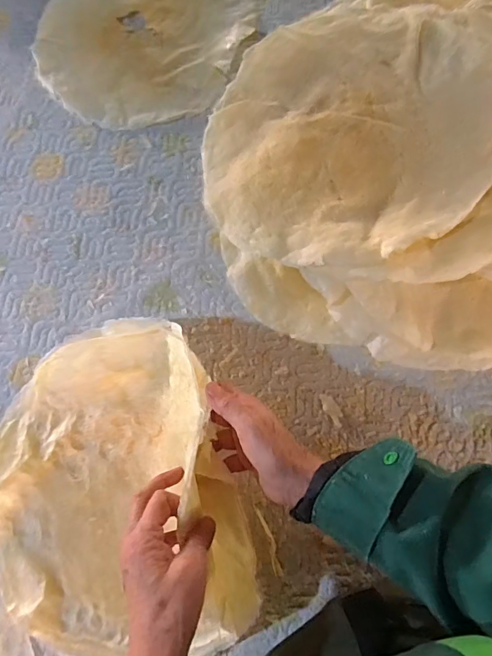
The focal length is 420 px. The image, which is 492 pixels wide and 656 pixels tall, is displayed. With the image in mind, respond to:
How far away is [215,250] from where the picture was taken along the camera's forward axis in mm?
598

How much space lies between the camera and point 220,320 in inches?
22.23

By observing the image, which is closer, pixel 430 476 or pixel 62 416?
pixel 430 476

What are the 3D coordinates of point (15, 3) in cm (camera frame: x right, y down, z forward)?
(-40.0, -56.2, 75.1)

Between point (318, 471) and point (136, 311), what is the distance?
1.128 feet

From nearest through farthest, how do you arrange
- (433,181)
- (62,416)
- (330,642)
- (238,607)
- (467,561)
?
1. (467,561)
2. (330,642)
3. (238,607)
4. (433,181)
5. (62,416)

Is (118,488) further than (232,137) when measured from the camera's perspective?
No

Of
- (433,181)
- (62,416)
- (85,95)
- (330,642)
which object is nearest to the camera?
(330,642)

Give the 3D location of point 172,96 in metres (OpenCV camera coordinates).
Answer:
(-0.116, -0.365, 0.678)

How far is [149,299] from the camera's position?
0.579m

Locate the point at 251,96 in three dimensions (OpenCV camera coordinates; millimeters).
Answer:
(7, -311, 577)

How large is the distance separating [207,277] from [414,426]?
330 mm

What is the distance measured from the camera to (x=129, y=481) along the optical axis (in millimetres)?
506

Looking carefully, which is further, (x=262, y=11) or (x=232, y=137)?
(x=262, y=11)

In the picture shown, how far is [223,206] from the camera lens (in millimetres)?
543

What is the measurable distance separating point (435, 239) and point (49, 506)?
541mm

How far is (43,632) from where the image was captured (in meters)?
0.460

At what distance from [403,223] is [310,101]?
20.8 centimetres

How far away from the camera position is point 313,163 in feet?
1.686

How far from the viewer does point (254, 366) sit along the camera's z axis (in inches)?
21.53

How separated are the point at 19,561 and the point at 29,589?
1.29 inches

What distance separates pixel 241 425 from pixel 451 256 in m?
0.308

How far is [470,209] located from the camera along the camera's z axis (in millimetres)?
473
